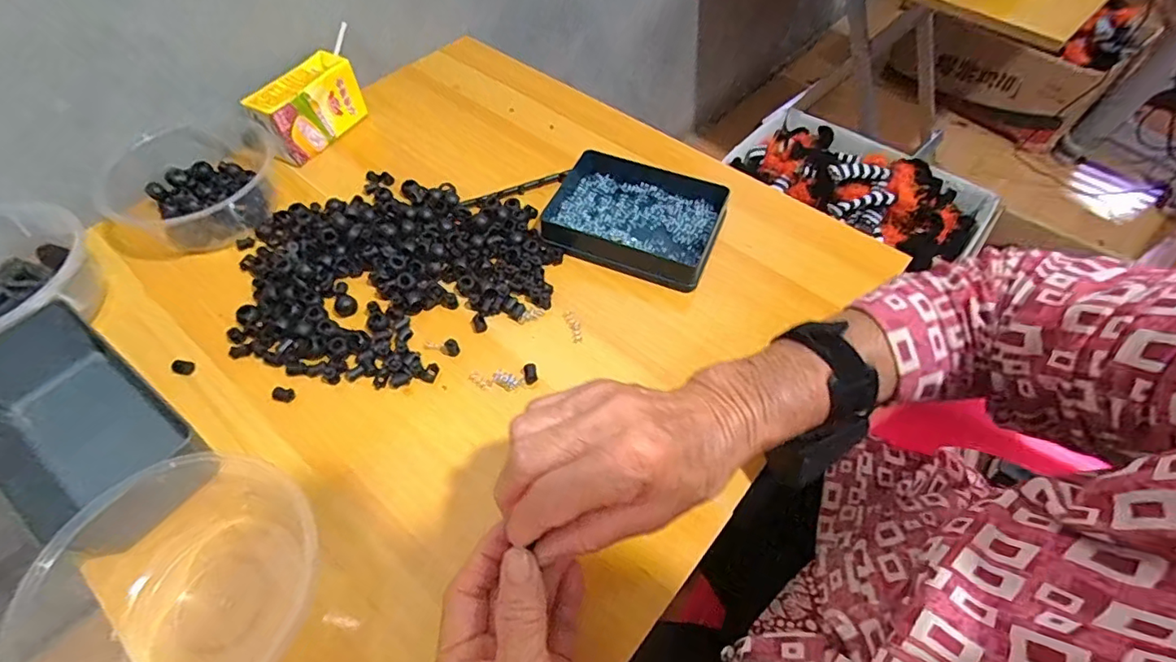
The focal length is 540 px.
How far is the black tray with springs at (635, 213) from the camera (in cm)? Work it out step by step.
Endpoints: (556, 191), (715, 242)
True size ≈ 15.2 cm
Size in pixels = √((715 - 556)² + (242 - 191)²) = 167 px
Distance from the camera = focal length · true size / size in pixels = 540 · 15.2 / 167 = 49.1 cm
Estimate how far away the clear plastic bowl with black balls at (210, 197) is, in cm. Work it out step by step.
Endpoints: (94, 194), (273, 194)
True size ≈ 16.5 cm
Size in pixels = 273 - 94 = 179 px
Distance from the camera = focal length · true size / size in pixels = 540 · 16.5 / 179 = 49.8 cm
